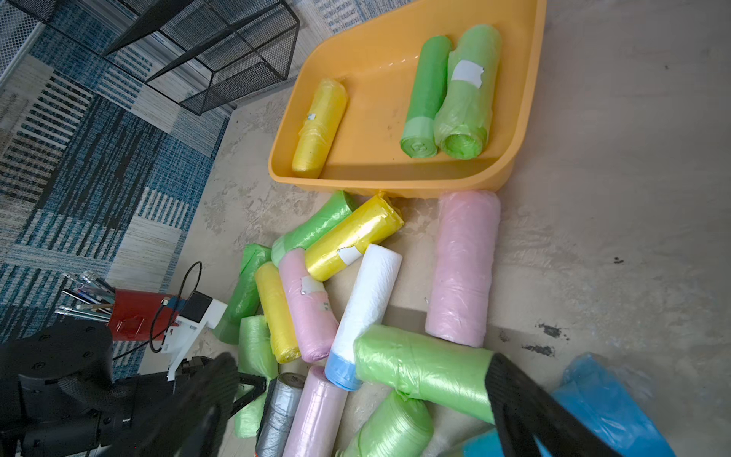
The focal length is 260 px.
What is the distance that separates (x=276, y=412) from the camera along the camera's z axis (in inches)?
11.88

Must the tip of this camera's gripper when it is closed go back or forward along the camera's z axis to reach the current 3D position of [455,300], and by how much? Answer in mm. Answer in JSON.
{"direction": "forward", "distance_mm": 135}

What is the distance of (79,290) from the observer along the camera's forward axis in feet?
1.507

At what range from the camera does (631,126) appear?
0.772ft

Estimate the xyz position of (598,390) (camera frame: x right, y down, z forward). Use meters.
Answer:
(0.162, 0.104, 0.175)

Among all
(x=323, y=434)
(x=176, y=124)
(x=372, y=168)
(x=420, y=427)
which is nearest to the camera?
(x=420, y=427)

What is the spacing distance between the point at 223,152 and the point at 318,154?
421 millimetres

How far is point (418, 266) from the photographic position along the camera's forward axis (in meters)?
0.304

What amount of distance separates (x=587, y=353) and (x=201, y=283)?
630mm

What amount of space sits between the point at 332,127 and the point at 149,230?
0.560 meters

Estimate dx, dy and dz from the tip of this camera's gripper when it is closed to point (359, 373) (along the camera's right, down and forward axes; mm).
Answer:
(-2, 85, 160)

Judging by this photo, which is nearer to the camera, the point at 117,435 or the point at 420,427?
the point at 420,427

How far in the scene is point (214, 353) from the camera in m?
0.457

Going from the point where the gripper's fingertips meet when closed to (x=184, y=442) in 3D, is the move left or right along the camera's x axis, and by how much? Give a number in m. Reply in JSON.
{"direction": "left", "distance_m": 0.048}

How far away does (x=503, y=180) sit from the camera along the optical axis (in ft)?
0.824

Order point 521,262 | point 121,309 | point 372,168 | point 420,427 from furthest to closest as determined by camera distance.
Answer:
point 121,309 → point 372,168 → point 521,262 → point 420,427

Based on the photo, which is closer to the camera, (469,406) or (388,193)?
(469,406)

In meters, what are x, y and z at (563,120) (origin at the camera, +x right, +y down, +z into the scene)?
(0.211, -0.103, 0.266)

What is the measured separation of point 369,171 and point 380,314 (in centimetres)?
19.3

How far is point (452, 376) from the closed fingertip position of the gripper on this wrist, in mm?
155

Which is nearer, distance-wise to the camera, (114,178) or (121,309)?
(121,309)

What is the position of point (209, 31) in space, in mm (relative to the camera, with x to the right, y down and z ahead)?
(-332, -401, 563)

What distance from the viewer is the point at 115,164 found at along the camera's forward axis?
1.943 ft

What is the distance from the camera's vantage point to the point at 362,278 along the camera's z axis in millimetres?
294

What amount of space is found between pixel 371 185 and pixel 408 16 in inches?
9.47

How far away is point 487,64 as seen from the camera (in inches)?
11.14

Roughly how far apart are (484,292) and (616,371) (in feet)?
0.344
